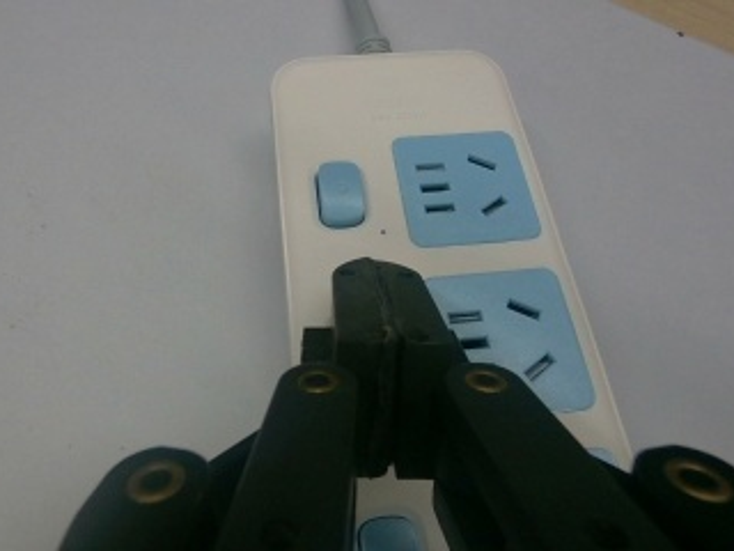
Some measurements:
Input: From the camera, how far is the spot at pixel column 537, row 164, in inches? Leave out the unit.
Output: 7.0
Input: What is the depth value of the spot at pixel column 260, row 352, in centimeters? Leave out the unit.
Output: 13.9
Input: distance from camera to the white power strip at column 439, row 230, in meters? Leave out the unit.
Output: 0.127
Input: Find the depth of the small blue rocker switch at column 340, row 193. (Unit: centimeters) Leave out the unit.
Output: 12.6
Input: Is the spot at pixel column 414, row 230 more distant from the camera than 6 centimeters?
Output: yes
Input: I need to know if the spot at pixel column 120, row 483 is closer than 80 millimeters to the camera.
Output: yes
